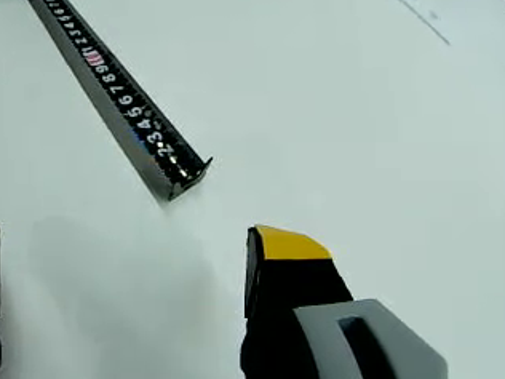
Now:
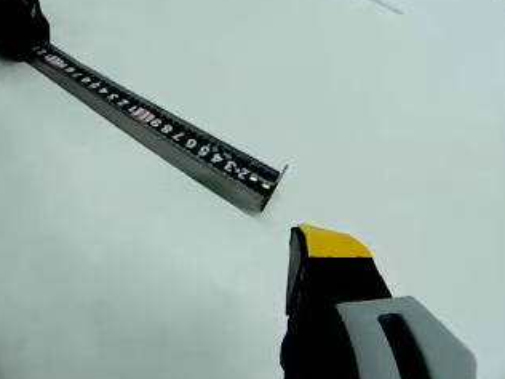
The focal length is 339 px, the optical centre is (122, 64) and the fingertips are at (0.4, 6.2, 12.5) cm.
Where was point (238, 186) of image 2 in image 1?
[152, 163]
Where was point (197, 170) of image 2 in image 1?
[121, 131]
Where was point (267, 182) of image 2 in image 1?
[187, 170]
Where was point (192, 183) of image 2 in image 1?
[114, 144]
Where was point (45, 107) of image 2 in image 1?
[16, 31]
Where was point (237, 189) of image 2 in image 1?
[151, 166]
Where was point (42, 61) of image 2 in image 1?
out of view
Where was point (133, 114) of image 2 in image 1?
[85, 54]
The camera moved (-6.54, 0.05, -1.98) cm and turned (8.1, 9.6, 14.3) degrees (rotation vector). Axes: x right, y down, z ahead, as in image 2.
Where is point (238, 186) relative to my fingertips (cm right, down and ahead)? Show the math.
In image 1: (152, 163)
Lens distortion: too large to triangulate
Depth ≈ 18.3 cm
Right of the camera ≈ 6.8 cm
Down from the camera ≈ 7.2 cm
Offset = (right, down, depth) − fingertips = (6.8, 7.2, 18.3) − (0.4, 6.2, 12.5) = (6.4, 1.0, 5.8) cm
Would the fingertips close on that exact spot? no
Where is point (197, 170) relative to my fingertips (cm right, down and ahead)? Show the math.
In image 1: (121, 131)
Lens distortion: small
Corrected for the turn = (121, 131) rotated by (-8.1, -9.6, -14.3) degrees = (87, 189)
Parallax in x = 87 − 197 = -110 px
Pixels from centre = 87 − 122 = -35 px
Depth = (focal length × move right − pixels from centre × move ahead) ÷ parallax = (339 × (-6.54) − (-35) × (-1.98)) ÷ (-110) = (-2217.06 − 69.3) ÷ (-110) = -2286.36 ÷ (-110) = 20.8 cm
Right of the camera ≈ 4.8 cm
Down from the camera ≈ 6.8 cm
Offset = (right, down, depth) − fingertips = (4.8, 6.8, 20.8) − (0.4, 6.2, 12.5) = (4.4, 0.6, 8.3) cm
Would the fingertips close on that exact spot? no
